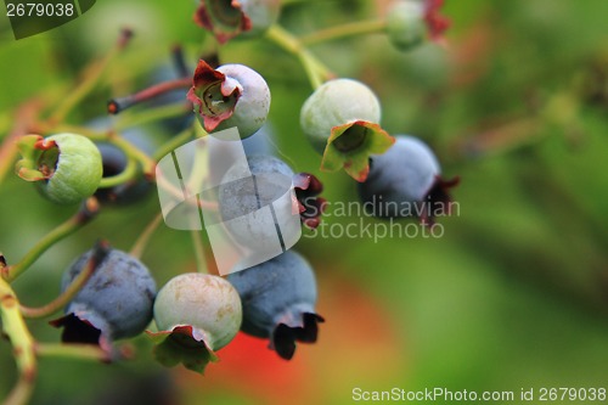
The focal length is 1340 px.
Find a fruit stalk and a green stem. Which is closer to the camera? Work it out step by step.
Fruit stalk: pixel (72, 287), depth ≈ 17.2 cm
Green stem: pixel (344, 32), depth ≈ 21.2 cm
Comparison: 17.2 < 21.2
Answer: fruit stalk
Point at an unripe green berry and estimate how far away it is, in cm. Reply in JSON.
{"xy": [200, 308], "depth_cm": 17.2}
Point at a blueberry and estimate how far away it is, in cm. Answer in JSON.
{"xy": [279, 302], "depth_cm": 17.9}
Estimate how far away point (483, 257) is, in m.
0.282
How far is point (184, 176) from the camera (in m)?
0.181
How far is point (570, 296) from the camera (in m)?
0.274
